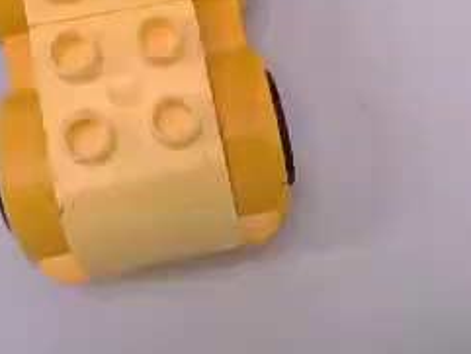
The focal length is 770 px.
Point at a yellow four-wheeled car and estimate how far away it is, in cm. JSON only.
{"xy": [128, 42], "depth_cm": 14.6}
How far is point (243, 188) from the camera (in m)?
0.153
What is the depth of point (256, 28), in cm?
18.9
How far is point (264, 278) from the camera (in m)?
0.177
